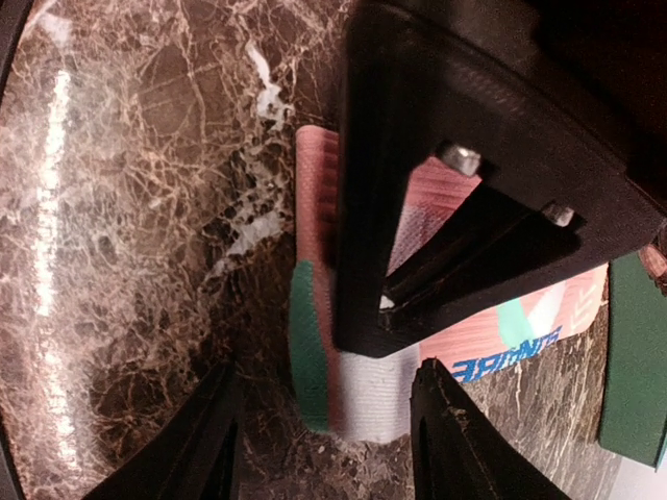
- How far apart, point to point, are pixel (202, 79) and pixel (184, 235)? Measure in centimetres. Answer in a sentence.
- My estimate is 4.8 centimetres.
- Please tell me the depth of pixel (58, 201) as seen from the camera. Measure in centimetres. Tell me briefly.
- Depth: 7.8 centimetres.
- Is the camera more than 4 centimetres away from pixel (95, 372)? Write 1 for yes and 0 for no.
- 1
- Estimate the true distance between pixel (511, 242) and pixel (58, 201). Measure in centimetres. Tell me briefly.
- About 11.3 centimetres apart.
